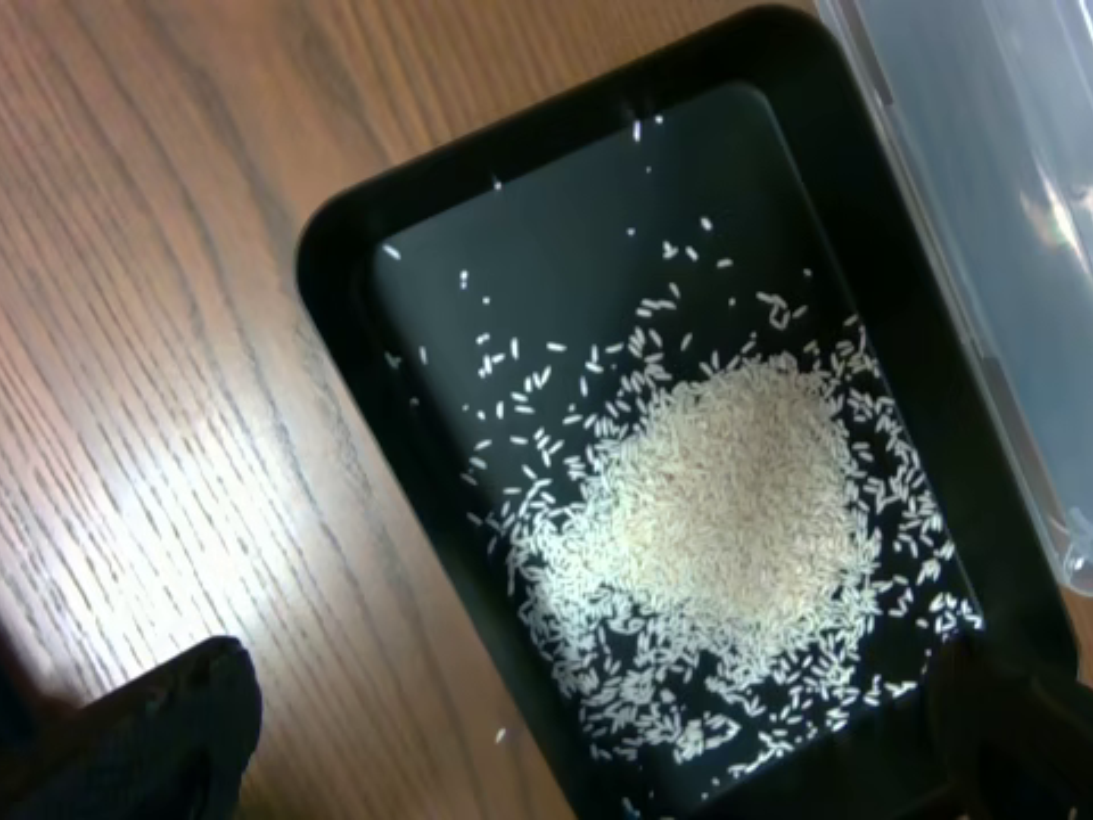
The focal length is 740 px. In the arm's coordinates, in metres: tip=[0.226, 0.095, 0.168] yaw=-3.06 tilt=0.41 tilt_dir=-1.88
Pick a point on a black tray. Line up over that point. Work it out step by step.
Black tray: pixel (752, 87)
Spot straight below the gripper: (507, 469)
Offset right in the image ≈ 0.086 m
Offset up in the image ≈ 0.136 m
Image right, in the arm's axes = (cos(yaw), sin(yaw)) = (cos(-3.06), sin(-3.06)) = (-0.997, -0.082)
Image up, in the arm's axes = (-sin(yaw), cos(yaw)) = (0.082, -0.997)
Move = offset right × image right + offset up × image up = 0.086 × (-0.997, -0.082) + 0.136 × (0.082, -0.997) = (-0.075, -0.143) m
Goal = tip + move = (0.226, 0.095) + (-0.075, -0.143) = (0.151, -0.048) m
Distance to move = √((-0.075)² + (-0.143)²) = 0.161 m
Lined up before the move (within 0.02 m)? 0.161 ≥ 0.02, so no
